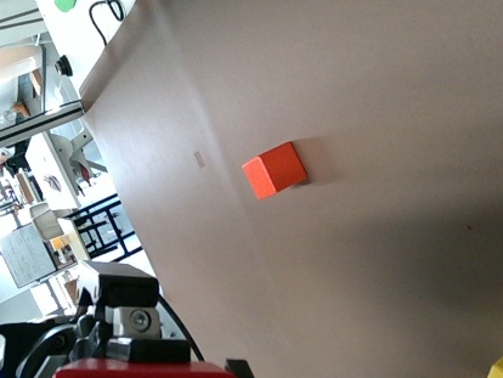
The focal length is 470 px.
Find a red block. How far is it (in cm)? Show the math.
Position in the image: (275, 170)
Edge pixels: (250, 182), (299, 158)
Apparent size = sqrt((299 - 250)**2 + (182 - 158)**2) = 55 px
Actual size ~ 6.5 cm
Depth = focal length * actual size / apparent size = 470 * 6.5 / 55 = 55.5 cm
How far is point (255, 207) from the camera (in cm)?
70.9
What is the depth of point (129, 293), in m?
0.223
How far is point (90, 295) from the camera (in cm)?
23.1
